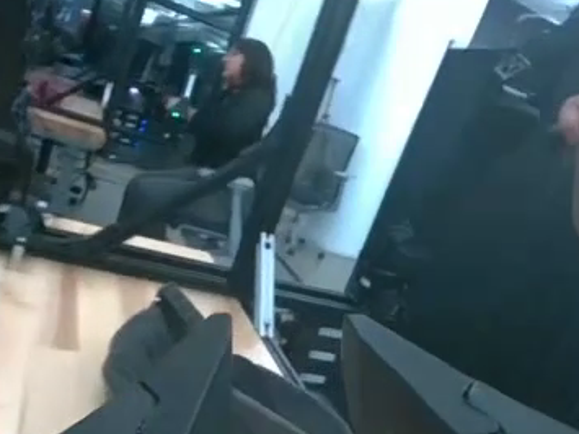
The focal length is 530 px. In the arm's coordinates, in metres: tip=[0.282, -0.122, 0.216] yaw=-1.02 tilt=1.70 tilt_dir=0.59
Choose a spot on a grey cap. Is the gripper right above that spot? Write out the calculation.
Grey cap: pixel (145, 341)
Where the gripper would land: below the picture
Gap right in the picture ≈ -0.053 m
Gap up in the picture ≈ 0.349 m
Picture right, in the arm's axes = (cos(yaw), sin(yaw)) = (cos(-1.02), sin(-1.02)) = (0.523, -0.852)
Picture up, in the arm's axes = (-sin(yaw), cos(yaw)) = (0.852, 0.523)
Move = gap right * picture right + gap up * picture up = -0.053 * (0.523, -0.852) + 0.349 * (0.852, 0.523) = (0.270, 0.228) m
New position = tip + move = (0.282, -0.122) + (0.270, 0.228) = (0.552, 0.106) m
Length of the move = sqrt(0.270^2 + 0.228^2) = 0.353 m
Lined up (within 0.02 m)? 0.353 >= 0.02, so no
